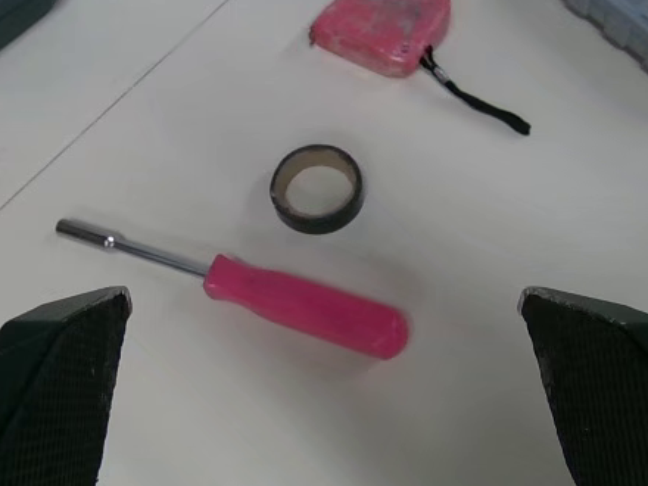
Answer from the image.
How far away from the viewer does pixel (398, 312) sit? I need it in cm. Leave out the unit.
23.0
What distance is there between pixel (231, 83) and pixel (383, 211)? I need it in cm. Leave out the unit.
11.1
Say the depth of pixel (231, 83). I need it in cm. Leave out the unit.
30.5
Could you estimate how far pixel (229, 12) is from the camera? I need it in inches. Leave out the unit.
12.9
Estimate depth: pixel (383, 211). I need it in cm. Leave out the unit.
26.3
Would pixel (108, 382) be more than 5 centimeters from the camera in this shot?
yes
